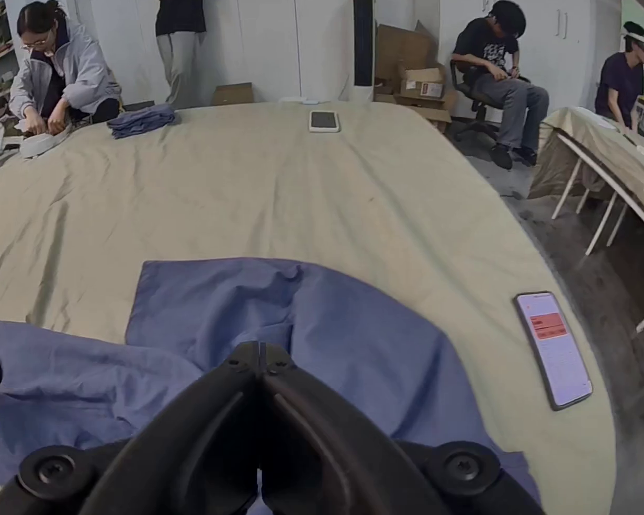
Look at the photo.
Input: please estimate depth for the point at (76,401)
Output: 21 cm
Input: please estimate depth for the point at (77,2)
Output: 141 cm
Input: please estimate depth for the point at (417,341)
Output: 30 cm
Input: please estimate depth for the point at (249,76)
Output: 208 cm
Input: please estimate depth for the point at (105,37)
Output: 189 cm
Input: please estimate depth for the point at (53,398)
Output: 20 cm
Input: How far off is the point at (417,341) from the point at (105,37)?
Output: 362 cm
